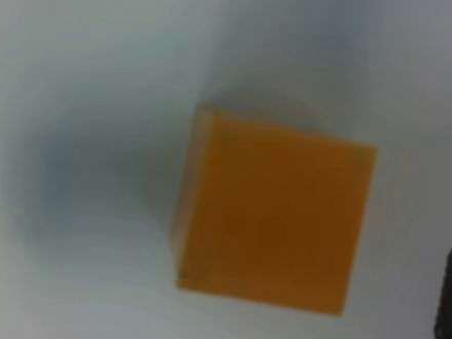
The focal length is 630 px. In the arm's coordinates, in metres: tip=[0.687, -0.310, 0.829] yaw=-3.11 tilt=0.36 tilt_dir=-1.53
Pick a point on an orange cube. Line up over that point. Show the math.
Orange cube: at (275, 215)
Where the gripper would land: (159, 223)
Error right in the image ≈ 0.024 m
Error up in the image ≈ 0.010 m
Image right, in the arm's axes = (cos(yaw), sin(yaw)) = (cos(-3.11), sin(-3.11)) = (-1.000, -0.032)
Image up, in the arm's axes = (-sin(yaw), cos(yaw)) = (0.032, -1.000)
Move = error right × image right + error up × image up = 0.024 × (-1.000, -0.032) + 0.010 × (0.032, -1.000) = (-0.024, -0.011) m
New position = tip + move = (0.687, -0.310) + (-0.024, -0.011) = (0.663, -0.321) m
Distance to move = √((-0.024)² + (-0.011)²) = 0.026 m
Lined up before the move (within 0.02 m)? 0.026 ≥ 0.02, so no
